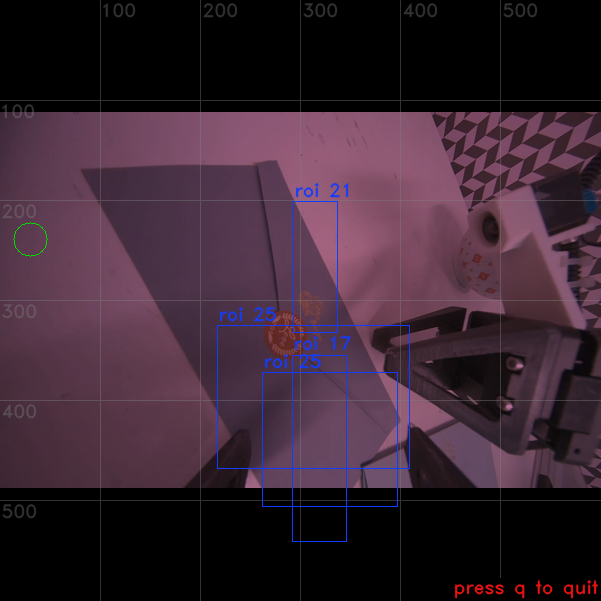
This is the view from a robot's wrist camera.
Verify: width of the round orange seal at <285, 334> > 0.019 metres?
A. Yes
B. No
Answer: A
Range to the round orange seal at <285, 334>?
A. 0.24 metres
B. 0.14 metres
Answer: B
